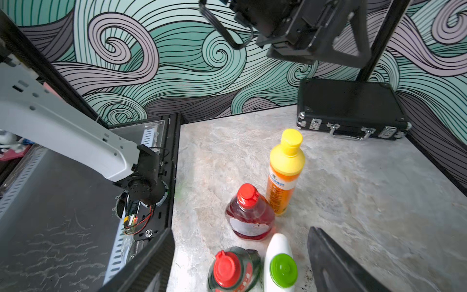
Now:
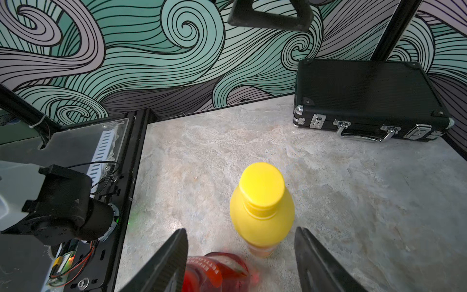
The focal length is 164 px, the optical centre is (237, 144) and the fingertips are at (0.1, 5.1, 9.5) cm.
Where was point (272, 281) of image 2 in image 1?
[285, 231]
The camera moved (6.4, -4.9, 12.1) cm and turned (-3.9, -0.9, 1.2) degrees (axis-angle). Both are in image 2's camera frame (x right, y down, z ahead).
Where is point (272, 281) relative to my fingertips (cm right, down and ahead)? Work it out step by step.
In image 1: (285, 231)
Lens distortion: small
Without the rotation = (285, 231) rotated by (3.9, 0.9, -1.2) degrees = (288, 217)
Parallax in y = 217 − 281 = -64 px
Pixels from centre = 217 − 144 = 73 px
Depth = (focal length × move down − pixels from centre × move ahead) / parallax = (164 × (-4.9) − 73 × 12.1) / (-64) = (-803.6 − 883.3) / (-64) = -1686.9 / (-64) = 26.4 cm
Right of the camera ≈ 5.6 cm
Down from the camera ≈ 20.6 cm
From the fingertips = (right, down, depth) − fingertips = (5.6, 20.6, 26.4) − (0.1, 5.1, 9.5) = (5.5, 15.5, 16.9) cm
Between the fingers? no
